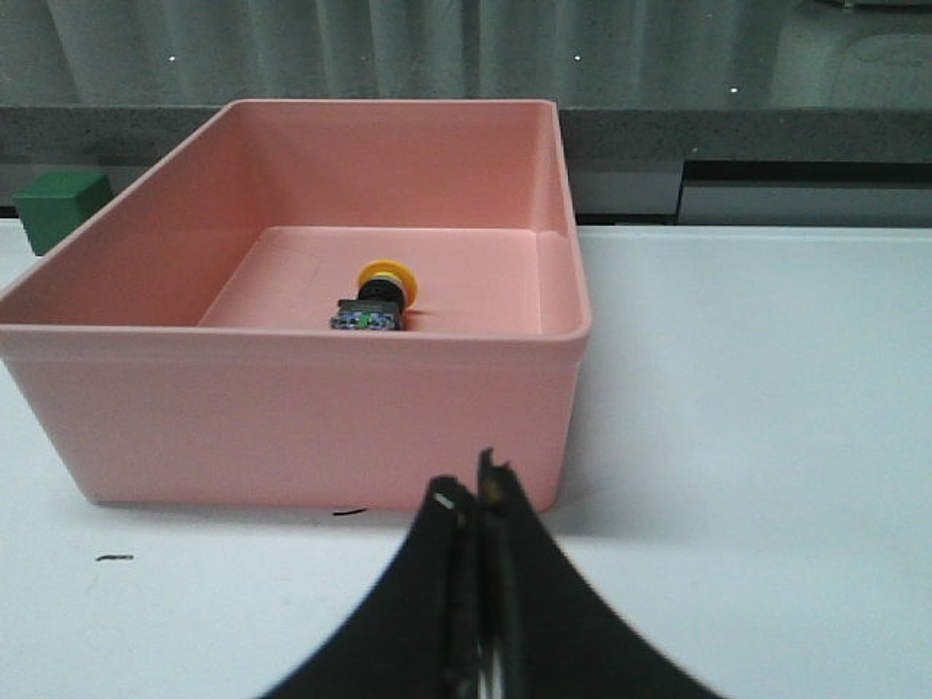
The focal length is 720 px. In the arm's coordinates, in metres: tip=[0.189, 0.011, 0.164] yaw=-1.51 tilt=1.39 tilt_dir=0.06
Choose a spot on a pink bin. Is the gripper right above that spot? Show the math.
Pink bin: at (291, 401)
Spot straight below the gripper: below the image
Offset right in the image ≈ -0.075 m
Offset up in the image ≈ 0.149 m
Image right, in the arm's axes = (cos(yaw), sin(yaw)) = (cos(-1.51), sin(-1.51)) = (0.061, -0.998)
Image up, in the arm's axes = (-sin(yaw), cos(yaw)) = (0.998, 0.061)
Move = offset right × image right + offset up × image up = -0.075 × (0.061, -0.998) + 0.149 × (0.998, 0.061) = (0.144, 0.084) m
Target = tip + move = (0.189, 0.011) + (0.144, 0.084) = (0.333, 0.095) m
Length of the move = √(0.144² + 0.084²) = 0.167 m
Lined up (within 0.02 m)? 0.167 ≥ 0.02, so no
